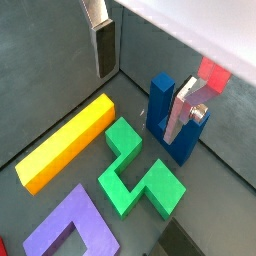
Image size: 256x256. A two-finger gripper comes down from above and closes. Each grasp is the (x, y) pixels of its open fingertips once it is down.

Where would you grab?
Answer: [[104, 208], [126, 183]]

